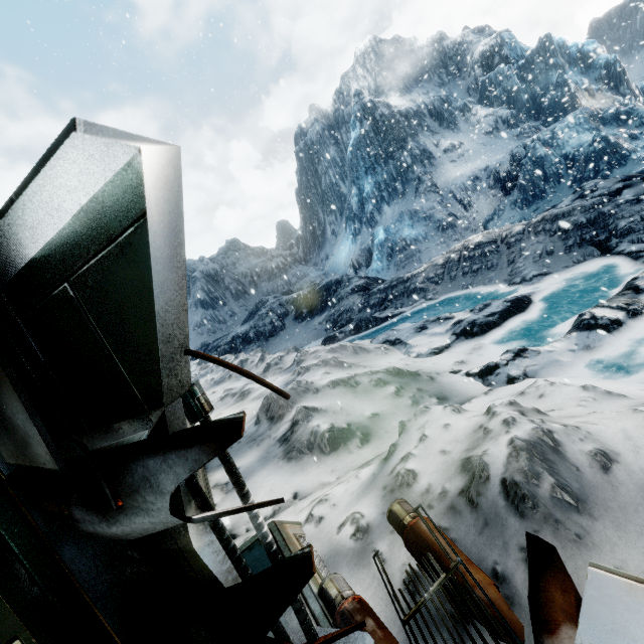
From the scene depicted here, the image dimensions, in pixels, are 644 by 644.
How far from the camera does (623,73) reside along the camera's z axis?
103 feet

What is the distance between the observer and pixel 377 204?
115 ft

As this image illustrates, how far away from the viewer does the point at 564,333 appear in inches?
271

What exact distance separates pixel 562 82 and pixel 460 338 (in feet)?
123

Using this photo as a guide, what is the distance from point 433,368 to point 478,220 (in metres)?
22.2

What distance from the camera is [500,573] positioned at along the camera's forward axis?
2250mm

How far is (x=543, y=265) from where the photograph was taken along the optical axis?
35.4ft

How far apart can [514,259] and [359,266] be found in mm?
20731

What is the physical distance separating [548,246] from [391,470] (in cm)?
1145

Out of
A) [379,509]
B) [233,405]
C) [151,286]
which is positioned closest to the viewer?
[151,286]

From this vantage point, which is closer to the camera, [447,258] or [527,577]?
[527,577]

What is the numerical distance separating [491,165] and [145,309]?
3248 centimetres

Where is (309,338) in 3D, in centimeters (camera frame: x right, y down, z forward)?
(-70, 92, 1792)

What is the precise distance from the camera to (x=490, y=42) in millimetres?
37188

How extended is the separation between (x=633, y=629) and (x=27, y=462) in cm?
284

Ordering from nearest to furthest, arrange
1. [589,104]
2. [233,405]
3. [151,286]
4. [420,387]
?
[151,286] → [420,387] → [233,405] → [589,104]

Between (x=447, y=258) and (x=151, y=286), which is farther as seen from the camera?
(x=447, y=258)

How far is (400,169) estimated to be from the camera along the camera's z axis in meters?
34.2

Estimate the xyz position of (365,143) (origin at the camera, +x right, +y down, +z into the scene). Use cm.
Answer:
(490, -2000, 3606)

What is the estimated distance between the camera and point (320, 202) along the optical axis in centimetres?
4819

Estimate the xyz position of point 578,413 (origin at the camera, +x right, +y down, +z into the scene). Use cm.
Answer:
(291, 104, 366)

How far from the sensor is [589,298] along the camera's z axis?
824cm

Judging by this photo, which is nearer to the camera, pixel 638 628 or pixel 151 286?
pixel 151 286
